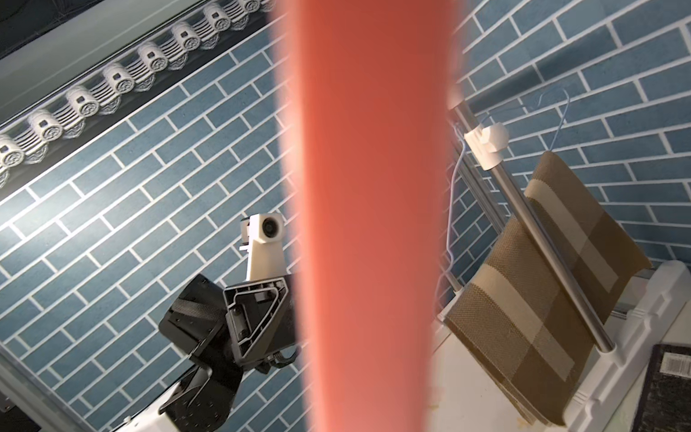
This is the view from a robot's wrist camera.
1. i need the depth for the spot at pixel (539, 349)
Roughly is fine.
About 40 cm from the camera.
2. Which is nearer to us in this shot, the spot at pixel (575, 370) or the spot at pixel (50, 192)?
The spot at pixel (575, 370) is closer to the camera.
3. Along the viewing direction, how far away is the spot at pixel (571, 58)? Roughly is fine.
43 cm.
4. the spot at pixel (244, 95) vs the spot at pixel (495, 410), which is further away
The spot at pixel (244, 95), by depth.
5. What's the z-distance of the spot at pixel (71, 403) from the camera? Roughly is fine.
65 cm.
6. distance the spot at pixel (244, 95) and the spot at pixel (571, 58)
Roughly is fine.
The distance is about 62 cm.
